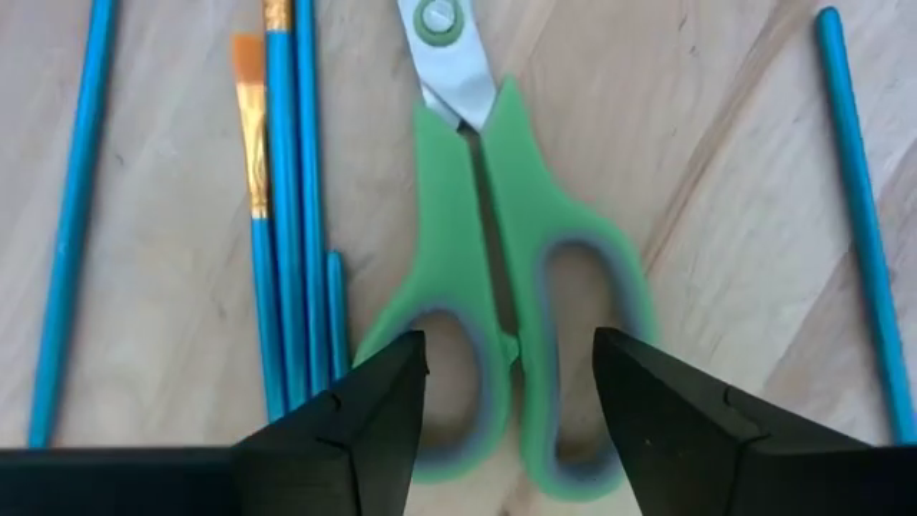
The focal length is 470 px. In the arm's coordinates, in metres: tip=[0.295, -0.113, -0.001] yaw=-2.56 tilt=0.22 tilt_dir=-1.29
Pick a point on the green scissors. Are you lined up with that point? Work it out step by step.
Green scissors: at (546, 221)
Going straight down, the gripper lands at: (503, 340)
Gap right in the picture ≈ 0.011 m
Gap up in the picture ≈ 0.029 m
Picture right, in the arm's axes = (cos(yaw), sin(yaw)) = (cos(-2.56), sin(-2.56)) = (-0.836, -0.549)
Picture up, in the arm's axes = (-sin(yaw), cos(yaw)) = (0.549, -0.836)
Move = gap right × picture right + gap up × picture up = 0.011 × (-0.836, -0.549) + 0.029 × (0.549, -0.836) = (0.007, -0.030) m
Target = tip + move = (0.295, -0.113) + (0.007, -0.030) = (0.302, -0.143) m
Length of the move = √(0.007² + (-0.030)²) = 0.031 m
Lined up (within 0.02 m)? 0.031 ≥ 0.02, so no
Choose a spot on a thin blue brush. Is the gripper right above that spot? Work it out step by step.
Thin blue brush: at (103, 20)
Going straight down, the gripper lands at: (503, 340)
Gap right in the picture ≈ -0.094 m
Gap up in the picture ≈ 0.076 m
Picture right, in the arm's axes = (cos(yaw), sin(yaw)) = (cos(-2.56), sin(-2.56)) = (-0.836, -0.549)
Picture up, in the arm's axes = (-sin(yaw), cos(yaw)) = (0.549, -0.836)
Move = gap right × picture right + gap up × picture up = -0.094 × (-0.836, -0.549) + 0.076 × (0.549, -0.836) = (0.120, -0.012) m
Target = tip + move = (0.295, -0.113) + (0.120, -0.012) = (0.415, -0.125) m
Length of the move = √(0.120² + (-0.012)²) = 0.121 m
Lined up (within 0.02 m)? 0.121 ≥ 0.02, so no
